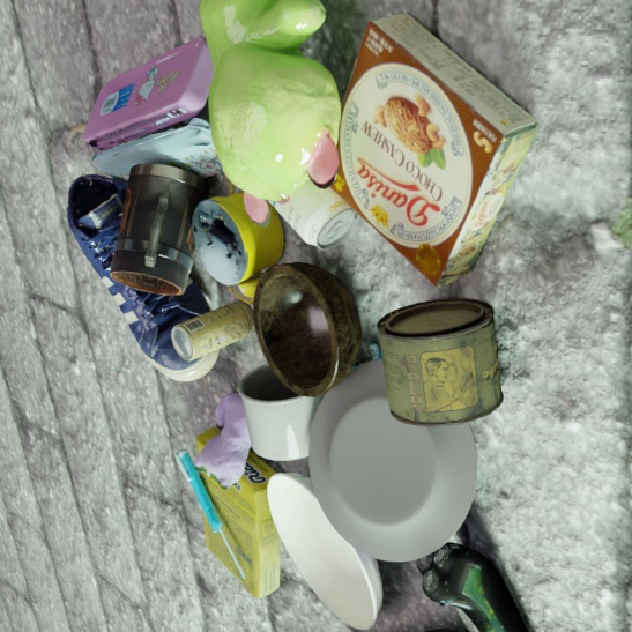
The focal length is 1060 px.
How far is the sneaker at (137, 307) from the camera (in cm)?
109.6
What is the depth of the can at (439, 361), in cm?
82.0
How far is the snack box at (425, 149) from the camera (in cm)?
78.6
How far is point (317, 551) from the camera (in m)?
1.064
